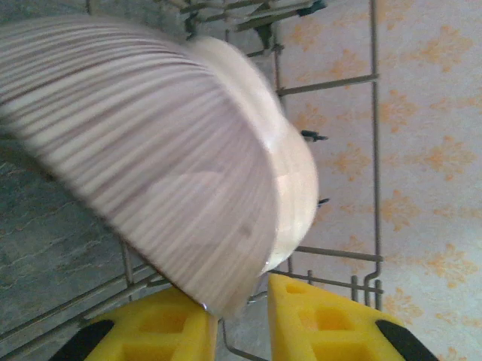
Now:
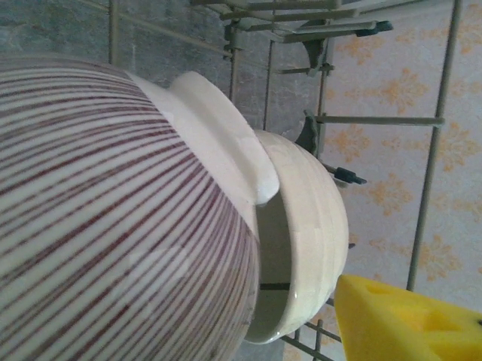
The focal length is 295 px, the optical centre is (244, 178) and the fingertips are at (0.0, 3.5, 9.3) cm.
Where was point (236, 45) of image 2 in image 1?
[197, 36]
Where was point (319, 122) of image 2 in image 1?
[280, 95]
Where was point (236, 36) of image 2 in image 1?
[196, 27]
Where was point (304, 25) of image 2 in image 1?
[253, 12]
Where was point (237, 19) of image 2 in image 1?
[195, 12]
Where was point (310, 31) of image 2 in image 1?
[258, 15]
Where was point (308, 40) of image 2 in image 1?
[258, 26]
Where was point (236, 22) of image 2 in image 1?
[195, 14]
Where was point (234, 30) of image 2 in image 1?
[194, 22]
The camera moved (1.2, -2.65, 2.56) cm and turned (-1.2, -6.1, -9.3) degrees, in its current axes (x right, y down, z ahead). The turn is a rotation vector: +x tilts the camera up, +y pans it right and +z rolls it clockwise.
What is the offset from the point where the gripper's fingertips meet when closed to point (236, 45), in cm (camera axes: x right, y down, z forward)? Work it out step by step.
In image 1: (197, 36)
Lens distortion: small
With the camera's turn undone = (197, 36) rotated by (1.2, 6.1, 9.3) degrees = (252, 26)
Parallax in y = 26 − 45 = -19 px
Pixels from centre = 26 − 178 = -152 px
Depth = (focal length × move down − pixels from centre × move ahead) / parallax = (295 × (-2.65) − (-152) × 2.56) / (-19) = (-781.75 − (-389.12)) / (-19) = -392.63 / (-19) = 20.7 cm
Right of the camera = (x − centre x) × depth / focal length = (236 − 244) × 20.7 / 295 = -0.6 cm
Down from the camera = (y − centre y) × depth / focal length = (45 − 178) × 20.7 / 295 = -9.3 cm
Offset = (right, down, depth) − fingertips = (-0.6, -9.3, 20.7) − (0.0, 3.5, 9.3) = (-0.6, -12.8, 11.4) cm
Would the fingertips close on that exact spot? no
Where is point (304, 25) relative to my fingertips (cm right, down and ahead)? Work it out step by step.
In image 1: (253, 12)
Lens distortion: small, but the shift is too small to rely on once the turn is undone
Depth ≈ 21.1 cm
Right of the camera = (x − centre x) × depth / focal length = (304 − 244) × 21.1 / 295 = 4.3 cm
Down from the camera = (y − centre y) × depth / focal length = (25 − 178) × 21.1 / 295 = -10.9 cm
Offset = (right, down, depth) − fingertips = (4.3, -10.9, 21.1) − (0.0, 3.5, 9.3) = (4.3, -14.4, 11.8) cm
Would the fingertips close on that exact spot? no
